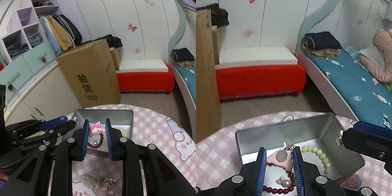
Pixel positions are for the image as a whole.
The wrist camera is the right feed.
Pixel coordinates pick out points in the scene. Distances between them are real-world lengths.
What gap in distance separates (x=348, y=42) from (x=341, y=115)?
3.728ft

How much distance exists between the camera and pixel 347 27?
5.064 ft

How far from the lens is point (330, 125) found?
229 millimetres

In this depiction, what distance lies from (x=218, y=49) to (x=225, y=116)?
1.825ft

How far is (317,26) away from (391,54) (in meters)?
0.788

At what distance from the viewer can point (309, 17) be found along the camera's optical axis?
134.0 cm

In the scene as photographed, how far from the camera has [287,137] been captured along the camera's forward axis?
22.0 cm

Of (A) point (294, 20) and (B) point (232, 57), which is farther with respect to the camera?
(A) point (294, 20)

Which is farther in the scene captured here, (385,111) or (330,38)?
(330,38)

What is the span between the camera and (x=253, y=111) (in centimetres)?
125.5

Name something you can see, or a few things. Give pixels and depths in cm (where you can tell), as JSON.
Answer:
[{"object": "red bench", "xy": [259, 79], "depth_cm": 120.7}, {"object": "pale green bead bracelet", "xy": [320, 154]}, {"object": "bed", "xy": [371, 97], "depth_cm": 100.7}, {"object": "dark red bead bracelet", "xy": [278, 190]}, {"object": "pink charm", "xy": [274, 162], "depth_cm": 12.2}, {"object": "open metal tin", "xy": [280, 127], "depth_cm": 19.5}]

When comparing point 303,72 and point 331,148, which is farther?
point 303,72

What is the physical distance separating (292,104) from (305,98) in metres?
0.189

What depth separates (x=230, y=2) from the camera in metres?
1.009

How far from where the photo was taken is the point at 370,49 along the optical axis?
1.364 m

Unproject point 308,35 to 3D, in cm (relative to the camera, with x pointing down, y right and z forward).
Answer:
(-60.1, 14.4, 133.4)

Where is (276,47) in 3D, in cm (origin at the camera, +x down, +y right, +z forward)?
(-50.6, -16.3, 143.8)

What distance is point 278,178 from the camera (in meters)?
0.193
